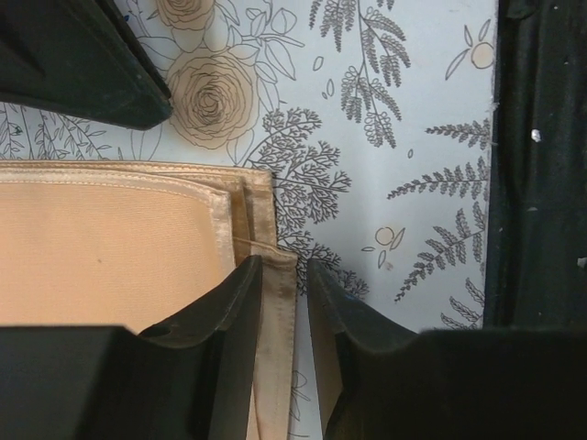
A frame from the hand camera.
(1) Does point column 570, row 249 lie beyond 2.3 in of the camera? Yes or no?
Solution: yes
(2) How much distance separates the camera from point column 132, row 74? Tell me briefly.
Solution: 4.2 in or so.
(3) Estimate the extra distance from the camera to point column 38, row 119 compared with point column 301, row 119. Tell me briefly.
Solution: Point column 38, row 119 is farther by 0.9 in.
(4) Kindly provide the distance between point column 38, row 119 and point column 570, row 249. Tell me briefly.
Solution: About 9.1 in apart.
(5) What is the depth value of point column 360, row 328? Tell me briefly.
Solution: I'd say 3.0 in.
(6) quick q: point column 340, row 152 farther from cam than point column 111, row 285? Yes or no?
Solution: no
